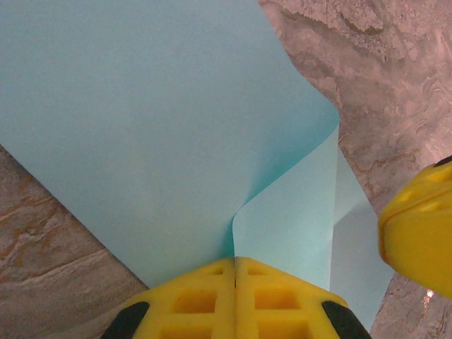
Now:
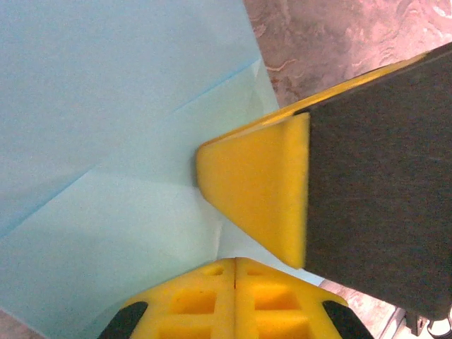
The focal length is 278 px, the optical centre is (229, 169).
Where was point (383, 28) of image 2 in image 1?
[414, 104]
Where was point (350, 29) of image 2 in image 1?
[387, 107]
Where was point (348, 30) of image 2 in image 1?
[386, 108]
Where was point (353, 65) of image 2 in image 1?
[394, 134]
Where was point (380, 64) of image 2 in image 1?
[417, 132]
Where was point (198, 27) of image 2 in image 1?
[282, 116]
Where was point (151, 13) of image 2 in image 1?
[255, 110]
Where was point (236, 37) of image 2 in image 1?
[306, 120]
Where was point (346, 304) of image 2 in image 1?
on the gripper
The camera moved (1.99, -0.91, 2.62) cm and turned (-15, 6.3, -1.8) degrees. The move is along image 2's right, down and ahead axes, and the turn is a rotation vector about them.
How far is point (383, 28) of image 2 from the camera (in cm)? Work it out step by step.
In image 1: (414, 104)
Lens distortion: small
Without the rotation = (414, 104) rotated by (15, -6.3, 1.8) degrees = (391, 34)
Disparity in x = 391 - 383 = 8 px, too small to triangulate
Estimated depth ≈ 14.5 cm
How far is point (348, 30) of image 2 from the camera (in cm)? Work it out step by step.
In image 1: (386, 108)
Lens distortion: small
Without the rotation = (386, 108) rotated by (15, -6.3, 1.8) degrees = (363, 36)
Disparity in x = 363 - 348 = 15 px
Pixels from centre = 363 - 229 = 134 px
Depth = (focal length * move right - pixels from centre * move ahead) / disparity = (278 * 1.99 - 134 * 2.62) / 15 = (553.22 - 351.08) / 15 = 202.14 / 15 = 13.5 cm
